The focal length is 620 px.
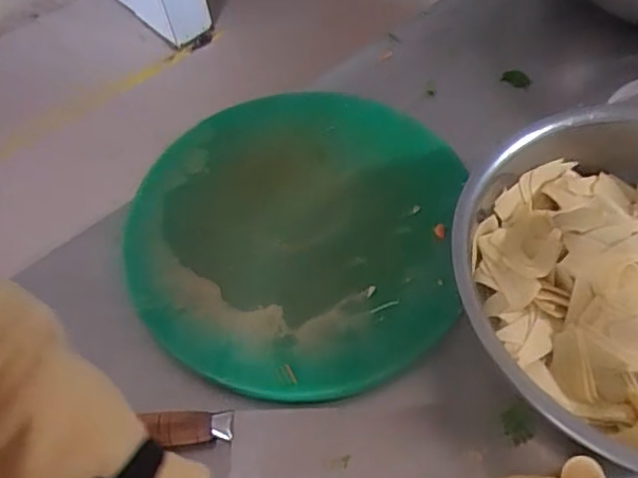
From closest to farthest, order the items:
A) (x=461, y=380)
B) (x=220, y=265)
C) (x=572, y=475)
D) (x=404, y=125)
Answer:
(x=572, y=475)
(x=461, y=380)
(x=220, y=265)
(x=404, y=125)

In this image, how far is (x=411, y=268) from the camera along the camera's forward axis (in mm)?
677

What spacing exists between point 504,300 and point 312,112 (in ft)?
1.165

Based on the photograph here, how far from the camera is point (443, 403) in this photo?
0.620 meters

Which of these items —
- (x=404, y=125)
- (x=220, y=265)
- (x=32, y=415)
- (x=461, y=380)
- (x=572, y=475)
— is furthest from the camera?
(x=404, y=125)

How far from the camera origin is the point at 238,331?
655mm

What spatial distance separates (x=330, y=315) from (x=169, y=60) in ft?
5.249

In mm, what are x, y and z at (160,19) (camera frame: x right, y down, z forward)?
(-561, -775, 2175)

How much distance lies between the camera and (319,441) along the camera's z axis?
1.991 ft

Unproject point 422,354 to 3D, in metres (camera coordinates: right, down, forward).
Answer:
(0.106, 0.118, 0.635)

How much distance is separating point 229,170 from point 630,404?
503 millimetres

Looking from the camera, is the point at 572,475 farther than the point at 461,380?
No

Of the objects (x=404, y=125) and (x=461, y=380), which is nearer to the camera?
(x=461, y=380)

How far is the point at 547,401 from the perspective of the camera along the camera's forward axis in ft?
1.697

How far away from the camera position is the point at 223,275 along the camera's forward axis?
27.00 inches

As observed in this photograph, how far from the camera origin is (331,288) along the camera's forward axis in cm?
66.9

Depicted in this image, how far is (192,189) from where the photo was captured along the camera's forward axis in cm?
75.5

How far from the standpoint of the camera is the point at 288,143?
31.22 inches

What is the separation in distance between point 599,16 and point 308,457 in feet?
2.462

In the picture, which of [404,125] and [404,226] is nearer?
[404,226]

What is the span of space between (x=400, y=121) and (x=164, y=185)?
1.017 feet

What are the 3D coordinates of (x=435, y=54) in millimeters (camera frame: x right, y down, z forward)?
(166, -264, 892)

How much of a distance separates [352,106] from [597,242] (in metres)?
0.356
